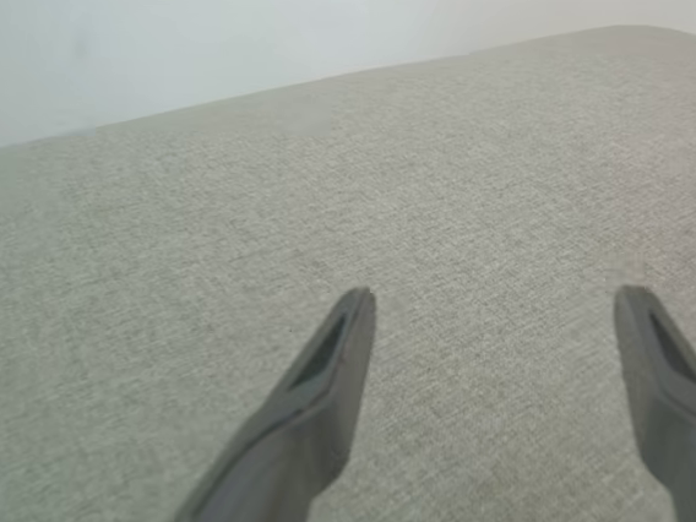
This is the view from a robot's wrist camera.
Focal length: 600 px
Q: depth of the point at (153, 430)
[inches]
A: Roughly 6 inches.
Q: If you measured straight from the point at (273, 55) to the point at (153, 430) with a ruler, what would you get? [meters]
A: Estimated: 0.45 meters.
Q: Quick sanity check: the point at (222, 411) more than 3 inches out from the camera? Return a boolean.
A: true
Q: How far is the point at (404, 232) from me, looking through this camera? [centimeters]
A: The point at (404, 232) sits about 22 centimeters away.
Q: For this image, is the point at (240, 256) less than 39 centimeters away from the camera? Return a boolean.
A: true
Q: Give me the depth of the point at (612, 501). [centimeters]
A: It's 13 centimeters away.
